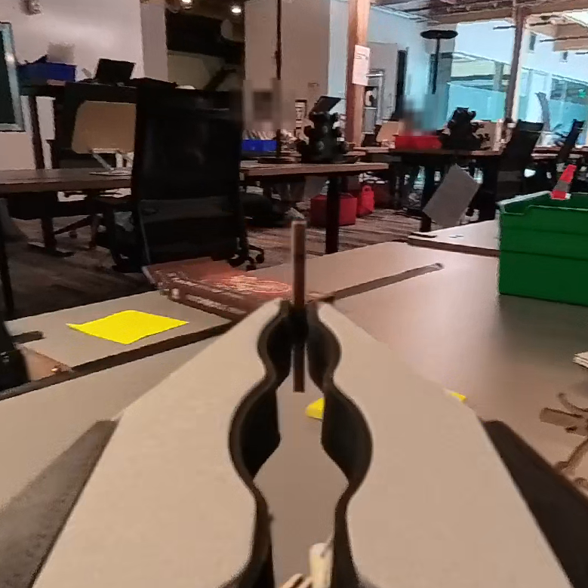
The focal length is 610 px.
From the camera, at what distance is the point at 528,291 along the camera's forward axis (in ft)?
2.239

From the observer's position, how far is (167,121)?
2.214m

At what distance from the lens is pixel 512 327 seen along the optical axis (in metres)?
0.575

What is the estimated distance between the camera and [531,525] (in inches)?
2.93

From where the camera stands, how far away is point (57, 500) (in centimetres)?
7.9
